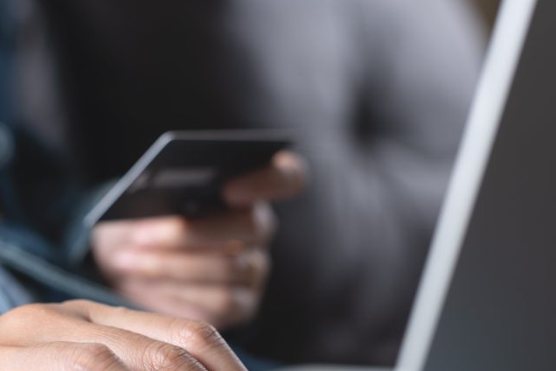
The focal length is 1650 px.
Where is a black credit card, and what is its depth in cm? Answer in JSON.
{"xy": [185, 173], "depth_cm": 61.6}
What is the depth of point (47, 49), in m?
0.90
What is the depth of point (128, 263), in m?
0.77
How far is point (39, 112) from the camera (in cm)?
87.8
